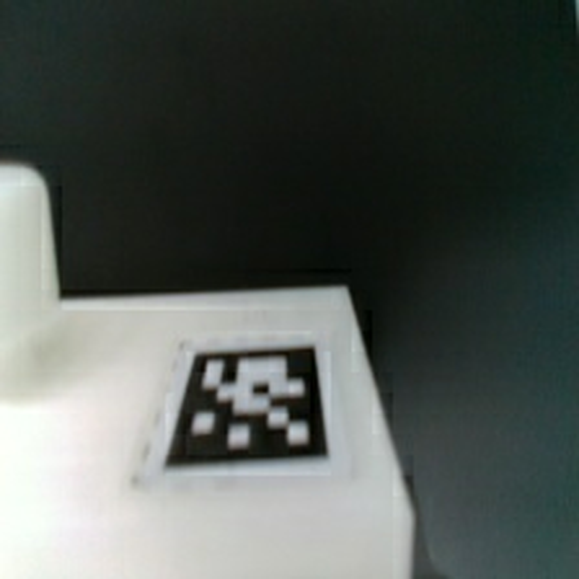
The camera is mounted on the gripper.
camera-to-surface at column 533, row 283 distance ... 9.7 cm
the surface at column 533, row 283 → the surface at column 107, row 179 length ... 9.7 cm
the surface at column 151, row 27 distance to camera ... 8.2 cm
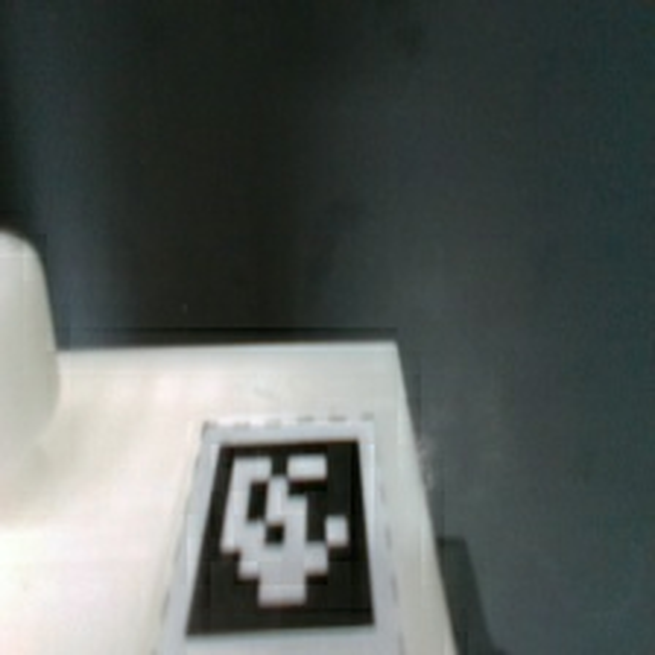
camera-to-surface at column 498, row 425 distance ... 15.4 cm
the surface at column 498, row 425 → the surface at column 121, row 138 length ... 12.5 cm
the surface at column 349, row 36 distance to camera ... 12.2 cm
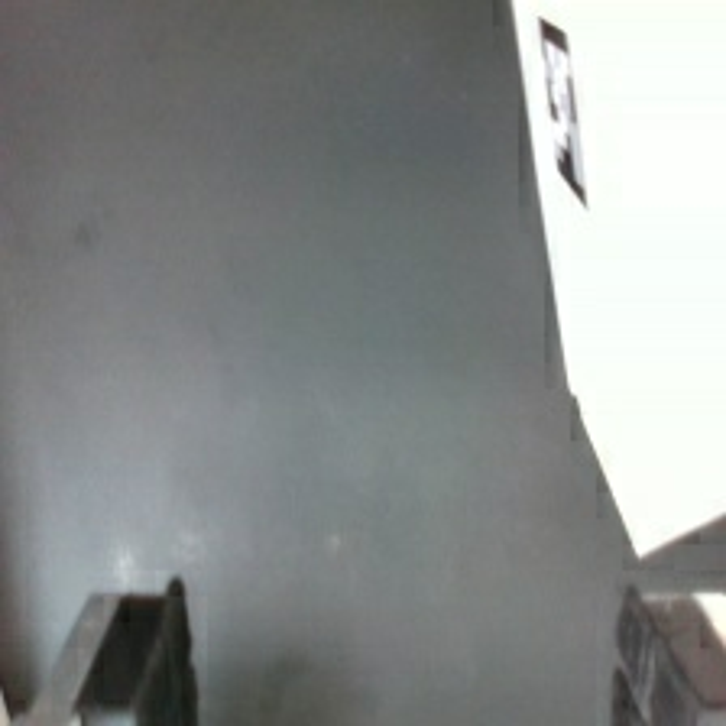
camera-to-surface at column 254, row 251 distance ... 13.7 cm
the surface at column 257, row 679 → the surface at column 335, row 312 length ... 8.2 cm
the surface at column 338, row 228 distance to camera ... 13.5 cm
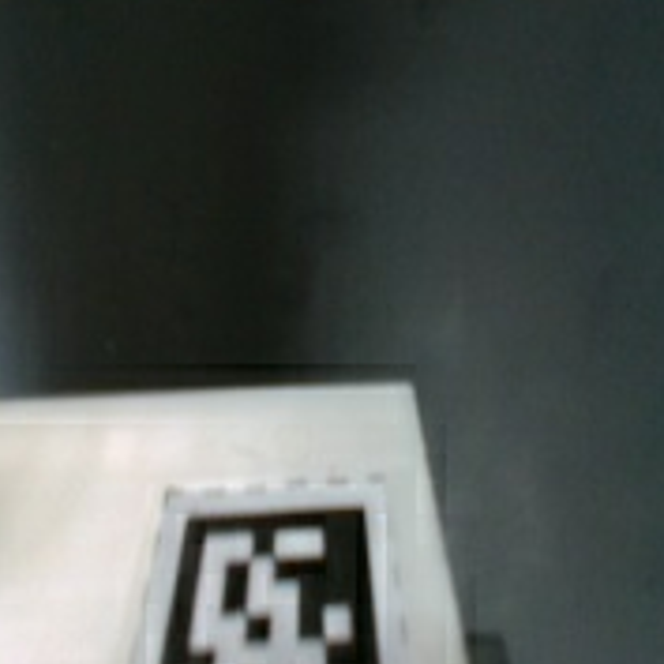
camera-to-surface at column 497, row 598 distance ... 15.2 cm
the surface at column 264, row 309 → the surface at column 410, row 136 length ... 3.8 cm
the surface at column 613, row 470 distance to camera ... 14.5 cm
